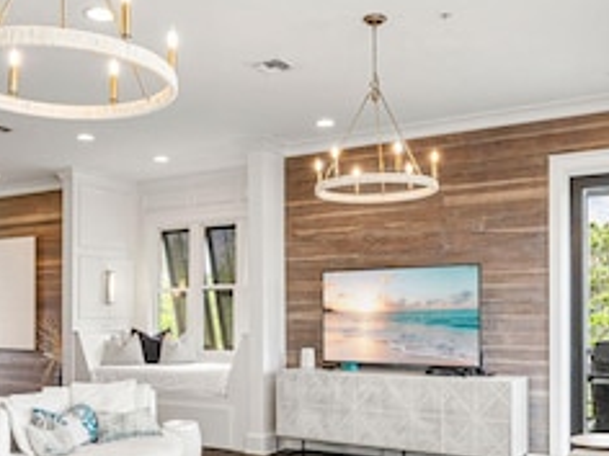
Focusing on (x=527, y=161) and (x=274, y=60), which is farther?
(x=527, y=161)

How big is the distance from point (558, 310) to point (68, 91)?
3.88 m

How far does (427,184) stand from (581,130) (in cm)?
177

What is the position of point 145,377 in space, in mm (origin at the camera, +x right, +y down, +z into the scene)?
(-1583, 1507, 7148)

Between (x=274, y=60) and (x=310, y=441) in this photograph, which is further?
(x=310, y=441)

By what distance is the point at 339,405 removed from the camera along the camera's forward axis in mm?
6013

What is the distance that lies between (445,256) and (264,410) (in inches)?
82.1

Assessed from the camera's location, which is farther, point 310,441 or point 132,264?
point 132,264

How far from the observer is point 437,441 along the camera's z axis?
18.1ft

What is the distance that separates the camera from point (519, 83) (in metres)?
5.21

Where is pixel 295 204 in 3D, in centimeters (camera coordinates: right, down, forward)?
(-9, -18, 681)

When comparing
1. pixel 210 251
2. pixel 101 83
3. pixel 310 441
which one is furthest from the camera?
pixel 210 251

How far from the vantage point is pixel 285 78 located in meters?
4.99

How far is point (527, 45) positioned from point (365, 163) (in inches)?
86.6

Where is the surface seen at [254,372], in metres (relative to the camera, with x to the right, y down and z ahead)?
(-0.46, 1.32, 6.53)

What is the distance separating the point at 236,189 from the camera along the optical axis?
7.52 meters

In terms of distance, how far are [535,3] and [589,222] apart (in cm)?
228

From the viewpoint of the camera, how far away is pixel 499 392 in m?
5.36

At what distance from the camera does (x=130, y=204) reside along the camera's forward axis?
27.1ft

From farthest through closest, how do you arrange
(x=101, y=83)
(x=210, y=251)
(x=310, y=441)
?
(x=210, y=251) > (x=310, y=441) > (x=101, y=83)

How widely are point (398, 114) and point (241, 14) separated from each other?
2219 mm

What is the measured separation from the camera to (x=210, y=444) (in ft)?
22.0

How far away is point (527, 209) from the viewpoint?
5.75m
